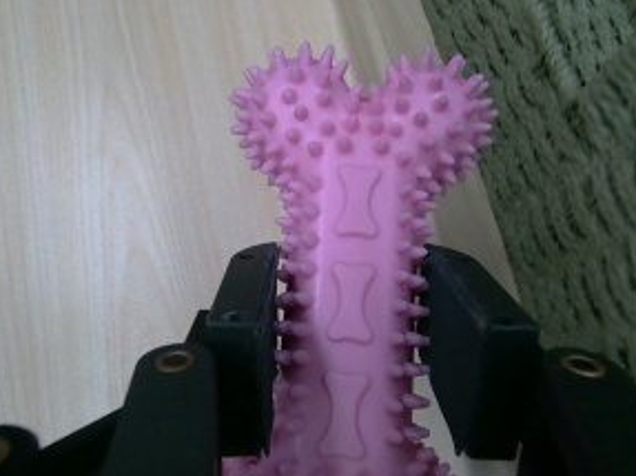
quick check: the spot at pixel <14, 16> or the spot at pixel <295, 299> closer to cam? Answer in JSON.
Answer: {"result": "spot at pixel <295, 299>"}
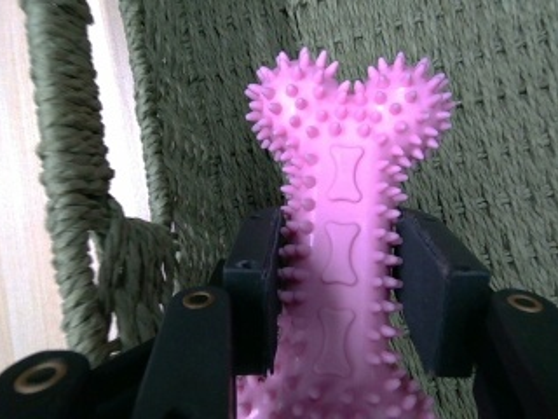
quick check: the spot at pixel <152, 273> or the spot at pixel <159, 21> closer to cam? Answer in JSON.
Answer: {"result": "spot at pixel <152, 273>"}
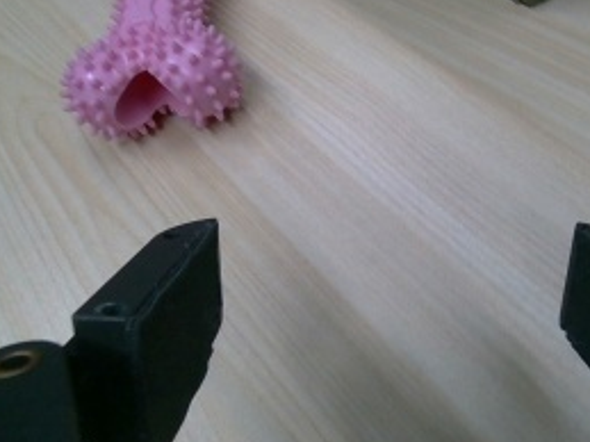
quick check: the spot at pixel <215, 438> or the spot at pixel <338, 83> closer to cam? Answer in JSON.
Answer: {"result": "spot at pixel <215, 438>"}
